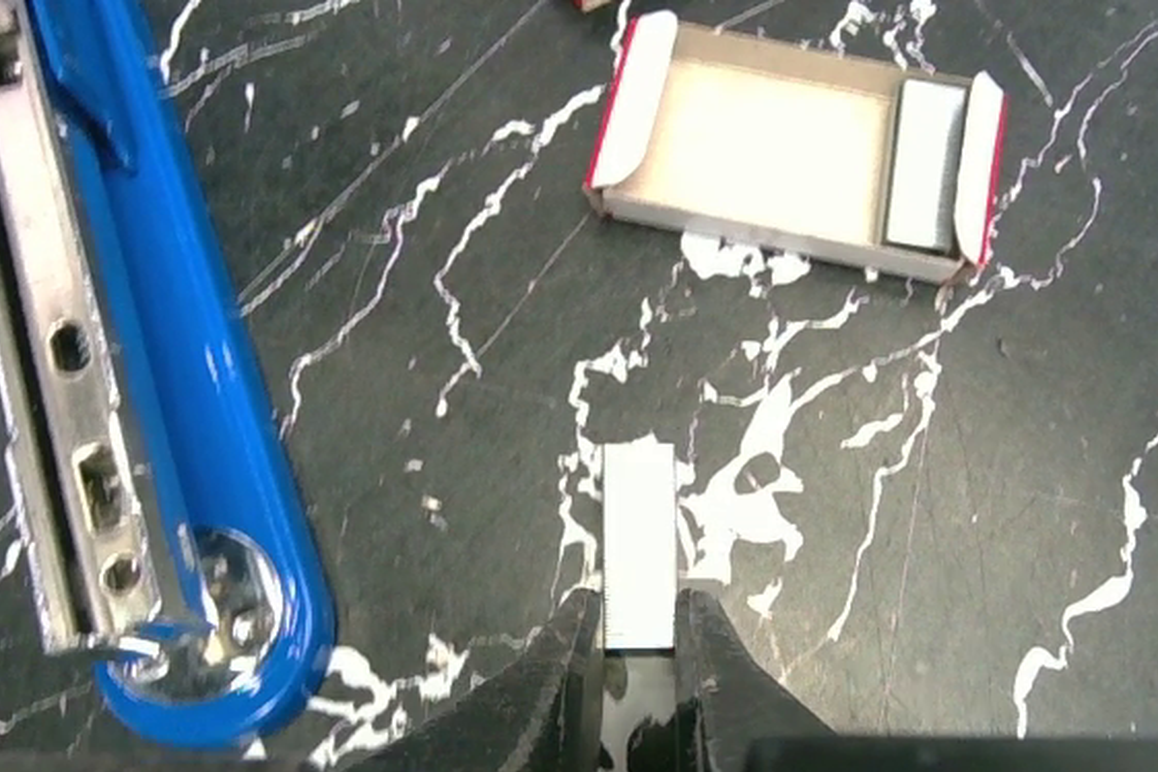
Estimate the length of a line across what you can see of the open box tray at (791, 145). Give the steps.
Physical size ~ 7.3 cm
Edges: (606, 110), (995, 186)
Apparent size = sqrt((995 - 606)**2 + (186 - 110)**2) = 396 px
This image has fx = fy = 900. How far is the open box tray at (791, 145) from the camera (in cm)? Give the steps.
Depth = focal length * physical size / apparent size = 900 * 7.3 / 396 = 16.6 cm
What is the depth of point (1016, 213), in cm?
17.6
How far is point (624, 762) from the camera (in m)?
0.149
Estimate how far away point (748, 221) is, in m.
0.165
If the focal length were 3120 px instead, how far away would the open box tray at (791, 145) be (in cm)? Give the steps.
Depth = focal length * physical size / apparent size = 3120 * 7.3 / 396 = 57.5 cm
